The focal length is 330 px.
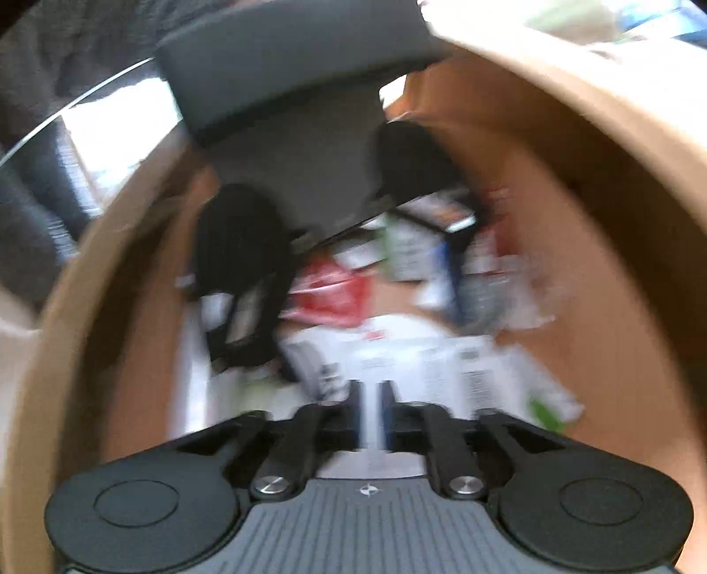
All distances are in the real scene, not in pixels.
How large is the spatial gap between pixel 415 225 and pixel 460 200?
2.9 cm

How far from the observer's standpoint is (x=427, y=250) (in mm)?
270

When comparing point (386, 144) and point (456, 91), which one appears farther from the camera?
point (456, 91)

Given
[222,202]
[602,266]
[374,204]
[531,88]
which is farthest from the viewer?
[531,88]

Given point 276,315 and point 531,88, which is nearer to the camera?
point 276,315

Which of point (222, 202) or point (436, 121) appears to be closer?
point (222, 202)

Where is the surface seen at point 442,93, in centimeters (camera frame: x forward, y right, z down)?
(27.9, 7.9, -22.4)

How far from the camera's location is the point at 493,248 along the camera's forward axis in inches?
10.35

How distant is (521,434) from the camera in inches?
3.05

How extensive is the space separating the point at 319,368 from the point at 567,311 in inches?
8.14

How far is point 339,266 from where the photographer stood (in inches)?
10.36

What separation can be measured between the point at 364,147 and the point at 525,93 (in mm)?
278

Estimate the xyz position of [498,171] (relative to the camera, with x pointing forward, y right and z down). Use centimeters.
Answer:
(32.4, 14.9, -15.7)

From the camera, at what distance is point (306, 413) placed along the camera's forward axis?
9.3cm

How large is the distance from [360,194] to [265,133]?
0.050 meters

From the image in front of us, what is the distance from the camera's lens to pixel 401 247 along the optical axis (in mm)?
269

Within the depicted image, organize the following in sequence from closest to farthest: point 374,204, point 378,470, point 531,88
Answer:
point 374,204 < point 378,470 < point 531,88

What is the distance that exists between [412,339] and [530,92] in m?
0.299

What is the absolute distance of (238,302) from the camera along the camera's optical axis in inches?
5.29

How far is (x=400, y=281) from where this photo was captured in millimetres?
264

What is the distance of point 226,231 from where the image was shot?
4.75 inches

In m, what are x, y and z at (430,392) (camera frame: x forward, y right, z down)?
(0.207, 0.042, 0.053)

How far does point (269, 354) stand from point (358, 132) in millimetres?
109
